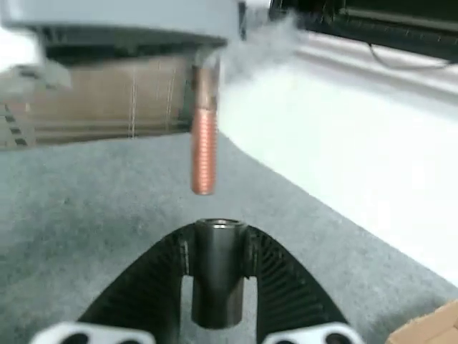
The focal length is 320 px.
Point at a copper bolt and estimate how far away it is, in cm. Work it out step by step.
Location: (204, 130)
Opposite edges: (204, 68), (204, 194)
Size in pixels = 194 - 68 = 126 px
Actual size ≈ 5.1 cm
Distance = focal length · actual size / size in pixels = 320 · 5.1 / 126 = 13.0 cm
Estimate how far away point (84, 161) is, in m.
0.561
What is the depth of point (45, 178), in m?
0.495
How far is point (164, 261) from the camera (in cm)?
10.2
